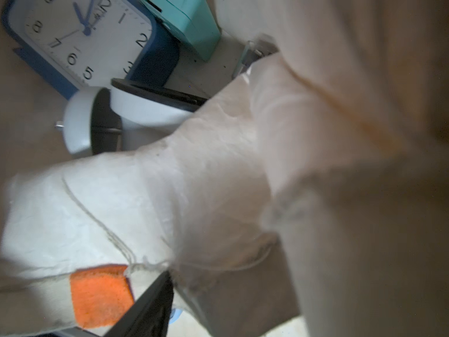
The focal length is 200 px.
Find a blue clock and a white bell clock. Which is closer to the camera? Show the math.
Blue clock: pixel (86, 39), depth ~ 19.2 cm
White bell clock: pixel (143, 108), depth ~ 9.9 cm
Comparison: 9.9 < 19.2
Answer: white bell clock
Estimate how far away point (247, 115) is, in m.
0.08
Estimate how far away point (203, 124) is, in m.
0.08
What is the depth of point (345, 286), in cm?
6.3
